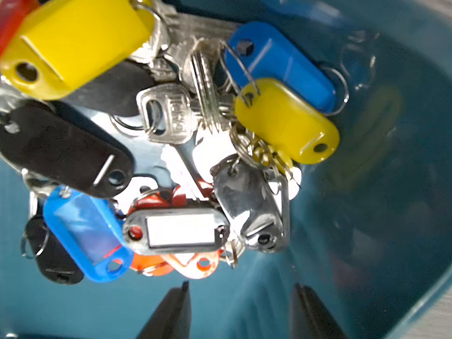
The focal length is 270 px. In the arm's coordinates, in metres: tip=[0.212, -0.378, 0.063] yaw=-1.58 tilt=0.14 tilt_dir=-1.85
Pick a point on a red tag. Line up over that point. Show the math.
Red tag: at (14, 1)
Where the gripper would land: (223, 233)
Error right in the picture ≈ -0.057 m
Error up in the picture ≈ 0.088 m
Picture right, in the arm's axes = (cos(yaw), sin(yaw)) = (cos(-1.58), sin(-1.58)) = (-0.009, -1.000)
Picture up, in the arm's axes = (-sin(yaw), cos(yaw)) = (1.000, -0.009)
Move = error right · picture right + error up · picture up = -0.057 · (-0.009, -1.000) + 0.088 · (1.000, -0.009) = (0.089, 0.056) m
New position = tip + move = (0.212, -0.378) + (0.089, 0.056) = (0.301, -0.322) m
Distance to move = √(0.089² + 0.056²) = 0.105 m
Lined up before moving (within 0.02 m)? 0.105 ≥ 0.02, so no
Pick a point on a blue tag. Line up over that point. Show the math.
Blue tag: at (87, 227)
Where the gripper would land: (223, 233)
Error right in the picture ≈ -0.059 m
Error up in the picture ≈ 0.006 m
Picture right, in the arm's axes = (cos(yaw), sin(yaw)) = (cos(-1.58), sin(-1.58)) = (-0.009, -1.000)
Picture up, in the arm's axes = (-sin(yaw), cos(yaw)) = (1.000, -0.009)
Move = error right · picture right + error up · picture up = -0.059 · (-0.009, -1.000) + 0.006 · (1.000, -0.009) = (0.007, 0.059) m
New position = tip + move = (0.212, -0.378) + (0.007, 0.059) = (0.219, -0.319) m
Distance to move = √(0.007² + 0.059²) = 0.059 m
Lined up before moving (within 0.02 m)? 0.059 ≥ 0.02, so no
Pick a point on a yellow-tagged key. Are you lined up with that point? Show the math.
Yellow-tagged key: at (79, 34)
Where the gripper would land: (223, 233)
Error right in the picture ≈ -0.041 m
Error up in the picture ≈ 0.080 m
Picture right, in the arm's axes = (cos(yaw), sin(yaw)) = (cos(-1.58), sin(-1.58)) = (-0.009, -1.000)
Picture up, in the arm's axes = (-sin(yaw), cos(yaw)) = (1.000, -0.009)
Move = error right · picture right + error up · picture up = -0.041 · (-0.009, -1.000) + 0.080 · (1.000, -0.009) = (0.080, 0.040) m
New position = tip + move = (0.212, -0.378) + (0.080, 0.040) = (0.292, -0.338) m
Distance to move = √(0.080² + 0.040²) = 0.089 m
Lined up (within 0.02 m)? 0.089 ≥ 0.02, so no
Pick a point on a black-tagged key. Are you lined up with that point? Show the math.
Black-tagged key: at (41, 142)
Where the gripper would land: (223, 233)
Error right in the picture ≈ -0.064 m
Error up in the picture ≈ 0.046 m
Picture right, in the arm's axes = (cos(yaw), sin(yaw)) = (cos(-1.58), sin(-1.58)) = (-0.009, -1.000)
Picture up, in the arm's axes = (-sin(yaw), cos(yaw)) = (1.000, -0.009)
Move = error right · picture right + error up · picture up = -0.064 · (-0.009, -1.000) + 0.046 · (1.000, -0.009) = (0.047, 0.064) m
New position = tip + move = (0.212, -0.378) + (0.047, 0.064) = (0.259, -0.314) m
Distance to move = √(0.047² + 0.064²) = 0.079 m
Lined up (within 0.02 m)? 0.079 ≥ 0.02, so no
